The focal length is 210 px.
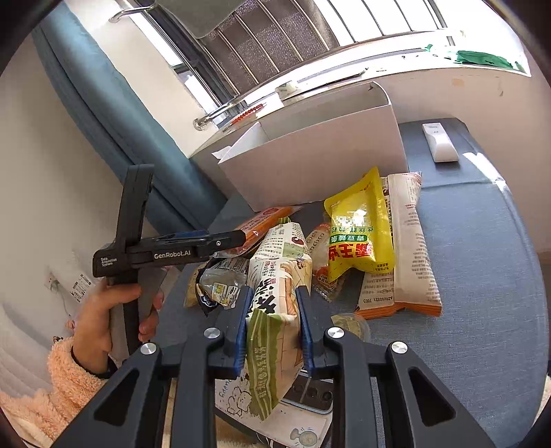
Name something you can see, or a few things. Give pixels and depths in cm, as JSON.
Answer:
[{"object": "long printed snack bag", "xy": [276, 293], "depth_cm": 9.9}, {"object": "yellow pouch", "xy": [358, 231], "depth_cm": 18.9}, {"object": "remote", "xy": [439, 141], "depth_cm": 22.5}]

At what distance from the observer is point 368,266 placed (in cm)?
16.7

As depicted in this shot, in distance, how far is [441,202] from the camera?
0.198m

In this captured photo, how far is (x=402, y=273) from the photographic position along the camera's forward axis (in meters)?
0.148

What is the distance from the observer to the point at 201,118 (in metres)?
0.839

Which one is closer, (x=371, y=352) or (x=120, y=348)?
(x=371, y=352)

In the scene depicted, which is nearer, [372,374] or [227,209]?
[372,374]

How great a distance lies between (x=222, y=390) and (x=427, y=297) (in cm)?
21.6

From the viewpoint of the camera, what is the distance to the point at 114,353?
0.162 m

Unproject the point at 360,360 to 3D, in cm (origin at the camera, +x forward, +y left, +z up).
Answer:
(5.9, -3.0, -4.2)

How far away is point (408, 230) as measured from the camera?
155 mm

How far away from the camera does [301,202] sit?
341 millimetres

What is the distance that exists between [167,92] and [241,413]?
1.060 meters

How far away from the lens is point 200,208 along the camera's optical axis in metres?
0.768

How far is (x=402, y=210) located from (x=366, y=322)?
0.351 feet

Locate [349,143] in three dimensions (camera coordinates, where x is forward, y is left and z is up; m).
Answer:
(0.230, -0.095, 0.117)

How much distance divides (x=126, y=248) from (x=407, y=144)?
0.448m

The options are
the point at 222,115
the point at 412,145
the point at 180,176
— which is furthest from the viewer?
the point at 222,115
